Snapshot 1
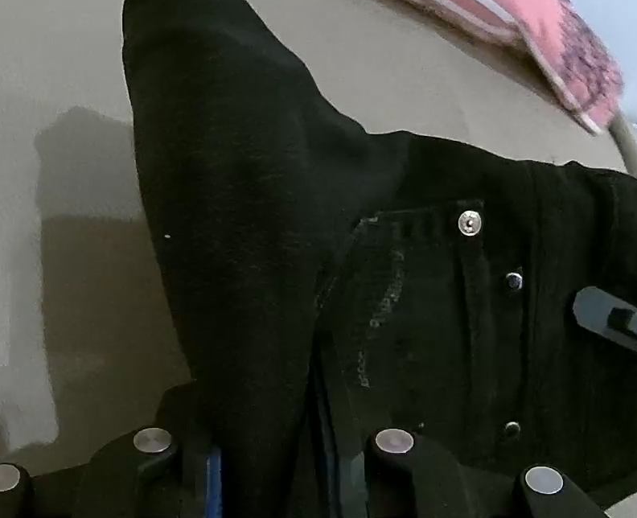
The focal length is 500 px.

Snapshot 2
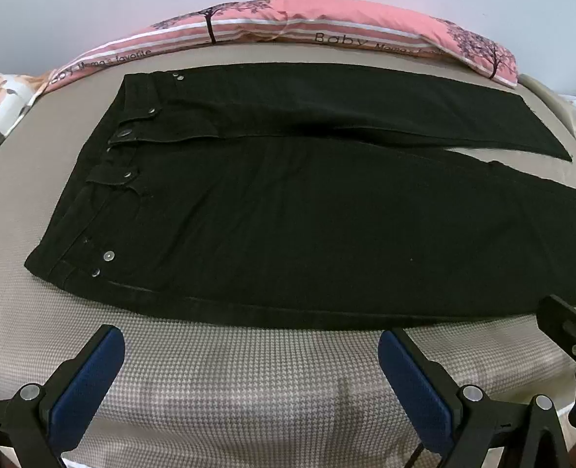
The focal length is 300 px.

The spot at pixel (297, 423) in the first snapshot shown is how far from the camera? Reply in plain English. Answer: 9 centimetres.
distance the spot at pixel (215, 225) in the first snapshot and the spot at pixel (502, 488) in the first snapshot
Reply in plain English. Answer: roughly 7 centimetres
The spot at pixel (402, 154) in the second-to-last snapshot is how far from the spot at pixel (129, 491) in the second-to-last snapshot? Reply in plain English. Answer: Approximately 13 centimetres.
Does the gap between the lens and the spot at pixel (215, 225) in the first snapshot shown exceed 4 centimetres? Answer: yes
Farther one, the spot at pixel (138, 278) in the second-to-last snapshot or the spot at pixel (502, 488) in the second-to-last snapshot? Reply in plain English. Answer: I think the spot at pixel (138, 278) in the second-to-last snapshot.
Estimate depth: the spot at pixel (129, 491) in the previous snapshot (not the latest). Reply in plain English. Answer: It's roughly 7 centimetres from the lens.
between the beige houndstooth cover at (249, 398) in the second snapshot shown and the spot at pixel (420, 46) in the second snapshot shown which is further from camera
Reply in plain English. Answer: The spot at pixel (420, 46) in the second snapshot shown, by depth.
